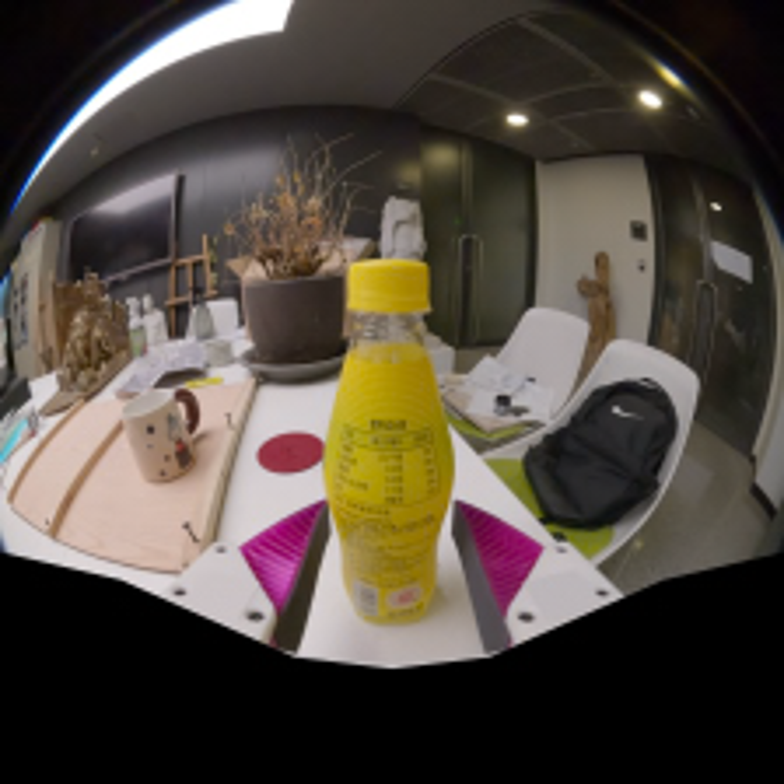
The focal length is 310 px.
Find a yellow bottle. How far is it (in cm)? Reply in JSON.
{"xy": [386, 456], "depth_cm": 11.6}
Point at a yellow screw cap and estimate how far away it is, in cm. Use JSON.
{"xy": [386, 285], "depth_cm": 10.1}
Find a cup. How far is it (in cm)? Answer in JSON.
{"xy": [159, 435], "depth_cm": 27.8}
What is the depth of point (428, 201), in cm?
277.1
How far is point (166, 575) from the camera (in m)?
0.175
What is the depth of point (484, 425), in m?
0.964
